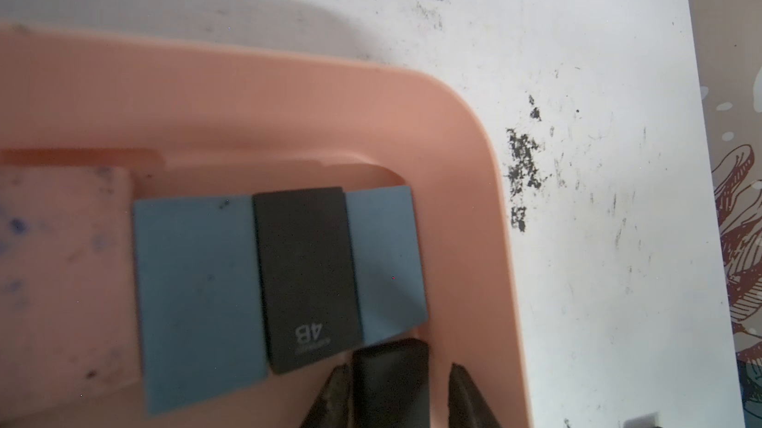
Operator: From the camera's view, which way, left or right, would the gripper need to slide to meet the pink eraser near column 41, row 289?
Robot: left
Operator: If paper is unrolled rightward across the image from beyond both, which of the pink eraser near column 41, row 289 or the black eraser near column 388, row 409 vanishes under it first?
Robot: the pink eraser
